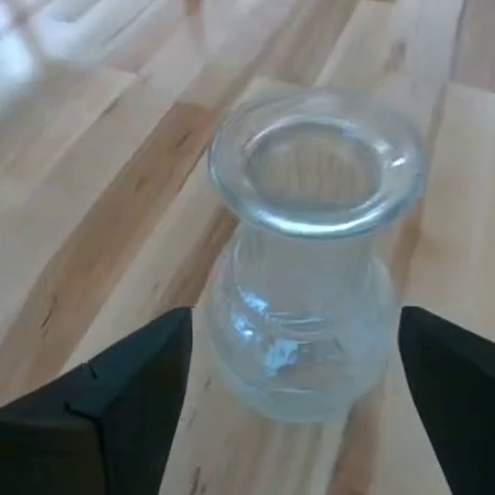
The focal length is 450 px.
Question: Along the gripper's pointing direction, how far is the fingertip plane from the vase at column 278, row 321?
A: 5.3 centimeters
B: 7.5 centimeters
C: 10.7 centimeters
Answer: B

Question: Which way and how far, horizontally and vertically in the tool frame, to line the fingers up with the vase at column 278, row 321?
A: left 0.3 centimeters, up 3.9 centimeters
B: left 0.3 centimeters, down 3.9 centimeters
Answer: B

